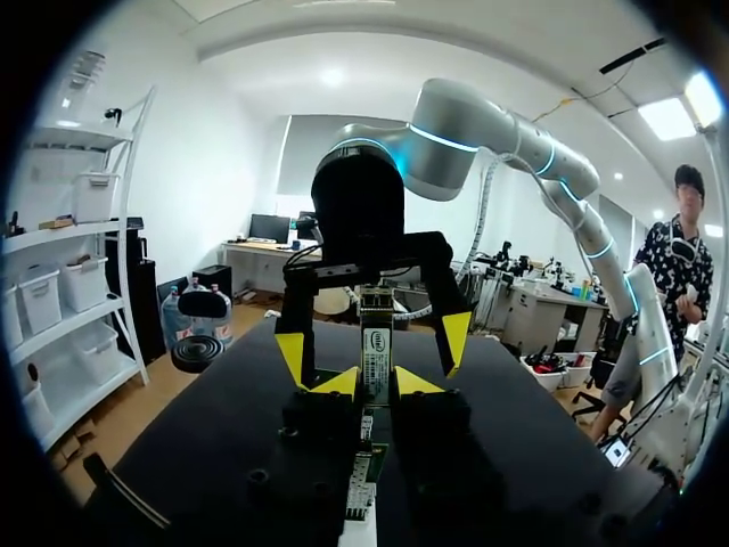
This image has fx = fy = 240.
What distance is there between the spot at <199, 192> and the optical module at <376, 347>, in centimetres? 267.2 centimetres
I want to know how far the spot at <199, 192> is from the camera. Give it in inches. 72.8 inches
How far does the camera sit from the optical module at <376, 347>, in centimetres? 9.7 centimetres
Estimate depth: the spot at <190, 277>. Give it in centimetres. 193.3 centimetres
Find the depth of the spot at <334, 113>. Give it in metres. 2.668 metres
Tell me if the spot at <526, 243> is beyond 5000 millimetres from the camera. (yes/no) no
